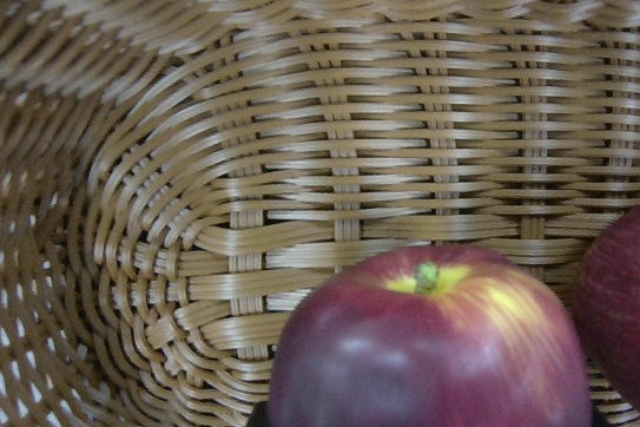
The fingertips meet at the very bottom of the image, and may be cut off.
[request] Could you estimate how far the red apple located at <430, 383> is from the fingertips of the gripper (centimetres)? Reply in plain English.
[reply] The red apple located at <430, 383> sits 5.0cm from the gripper's fingertips.
